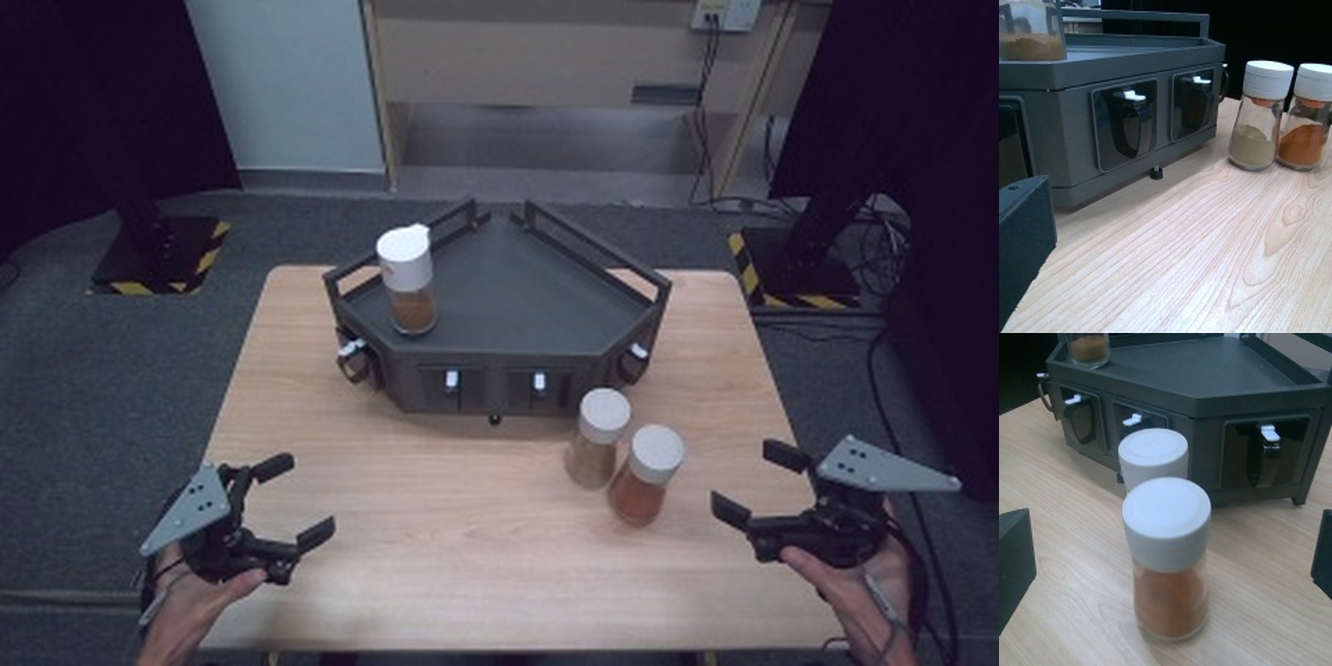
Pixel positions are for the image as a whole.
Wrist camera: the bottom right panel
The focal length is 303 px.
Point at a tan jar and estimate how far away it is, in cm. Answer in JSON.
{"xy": [1153, 457], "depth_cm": 25.8}
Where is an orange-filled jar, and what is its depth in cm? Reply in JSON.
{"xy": [1167, 558], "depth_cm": 20.4}
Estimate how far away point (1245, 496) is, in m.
0.383
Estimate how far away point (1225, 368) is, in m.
0.433
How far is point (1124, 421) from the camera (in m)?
0.356
